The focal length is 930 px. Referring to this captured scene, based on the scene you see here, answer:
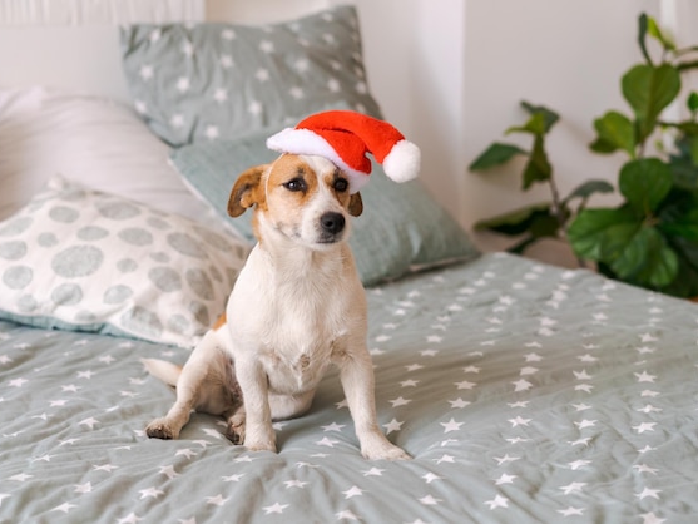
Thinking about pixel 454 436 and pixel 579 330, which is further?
pixel 579 330

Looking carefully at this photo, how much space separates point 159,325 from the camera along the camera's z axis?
1.78 m

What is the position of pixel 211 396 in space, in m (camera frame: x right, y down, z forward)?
(-0.21, 0.21, 1.44)

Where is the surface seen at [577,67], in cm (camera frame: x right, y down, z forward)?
(74, -64, 304)

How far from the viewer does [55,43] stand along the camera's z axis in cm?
245

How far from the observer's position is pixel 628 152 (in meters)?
2.72

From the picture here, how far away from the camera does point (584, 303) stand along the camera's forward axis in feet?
6.57

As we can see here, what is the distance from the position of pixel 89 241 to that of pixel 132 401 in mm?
532

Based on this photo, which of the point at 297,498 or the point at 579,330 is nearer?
the point at 297,498

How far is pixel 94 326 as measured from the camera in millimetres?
1813

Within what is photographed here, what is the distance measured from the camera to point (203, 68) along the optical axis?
242 cm

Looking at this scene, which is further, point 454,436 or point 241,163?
point 241,163

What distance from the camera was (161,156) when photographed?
233 centimetres

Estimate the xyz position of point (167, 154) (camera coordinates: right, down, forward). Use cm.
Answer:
(-46, -27, 234)

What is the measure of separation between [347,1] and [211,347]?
177cm

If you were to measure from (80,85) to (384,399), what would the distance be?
4.80ft

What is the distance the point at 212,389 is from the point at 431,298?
0.74 metres

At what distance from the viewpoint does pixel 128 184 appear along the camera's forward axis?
2.21 meters

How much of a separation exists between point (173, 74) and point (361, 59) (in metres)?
0.57

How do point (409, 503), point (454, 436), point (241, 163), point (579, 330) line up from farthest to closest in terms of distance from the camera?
point (241, 163)
point (579, 330)
point (454, 436)
point (409, 503)

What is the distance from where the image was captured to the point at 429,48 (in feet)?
9.79

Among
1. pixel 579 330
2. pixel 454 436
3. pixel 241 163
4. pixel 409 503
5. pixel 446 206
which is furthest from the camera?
pixel 446 206

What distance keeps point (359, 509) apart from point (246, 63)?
163cm
